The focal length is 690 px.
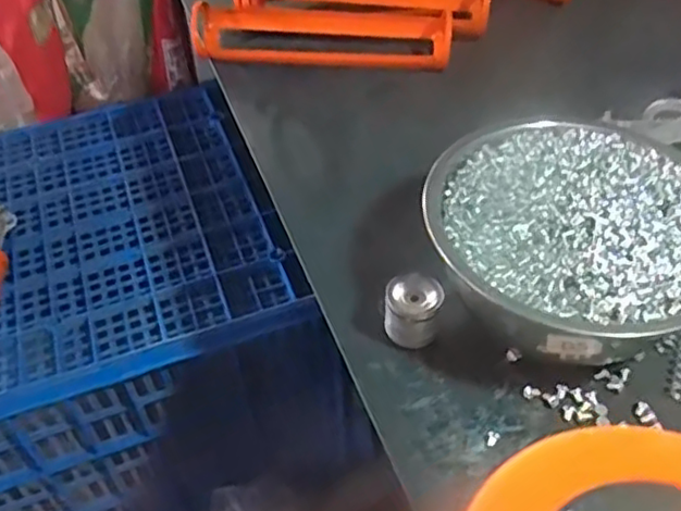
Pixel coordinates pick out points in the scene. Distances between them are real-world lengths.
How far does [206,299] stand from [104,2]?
50.7 cm

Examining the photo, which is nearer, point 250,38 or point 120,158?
point 250,38

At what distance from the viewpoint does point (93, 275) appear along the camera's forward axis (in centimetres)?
75.7

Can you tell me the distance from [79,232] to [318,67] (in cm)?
36.0

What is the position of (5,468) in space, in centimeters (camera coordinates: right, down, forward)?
(-34.2, 21.8, 70.2)

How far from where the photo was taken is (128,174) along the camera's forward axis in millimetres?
870

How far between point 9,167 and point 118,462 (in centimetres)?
40.4

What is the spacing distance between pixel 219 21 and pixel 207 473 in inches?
21.10

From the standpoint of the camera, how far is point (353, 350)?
0.443m

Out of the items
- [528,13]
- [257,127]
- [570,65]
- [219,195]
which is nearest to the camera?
[257,127]

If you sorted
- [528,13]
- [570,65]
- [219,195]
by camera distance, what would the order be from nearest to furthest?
[570,65] < [528,13] < [219,195]

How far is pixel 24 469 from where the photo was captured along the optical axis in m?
0.714

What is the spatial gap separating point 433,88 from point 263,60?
16.2 cm

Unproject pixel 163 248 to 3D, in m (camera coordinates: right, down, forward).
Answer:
(-0.201, -0.008, 0.779)

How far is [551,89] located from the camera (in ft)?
2.063

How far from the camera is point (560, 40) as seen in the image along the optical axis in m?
0.684

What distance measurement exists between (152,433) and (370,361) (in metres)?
0.397

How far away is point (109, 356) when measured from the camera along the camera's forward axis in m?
0.679

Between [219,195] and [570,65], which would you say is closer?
[570,65]

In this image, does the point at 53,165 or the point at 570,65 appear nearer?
the point at 570,65

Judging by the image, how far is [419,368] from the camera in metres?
0.426

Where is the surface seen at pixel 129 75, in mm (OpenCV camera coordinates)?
(-304, -260, 990)

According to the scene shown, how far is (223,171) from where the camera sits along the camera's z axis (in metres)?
0.870
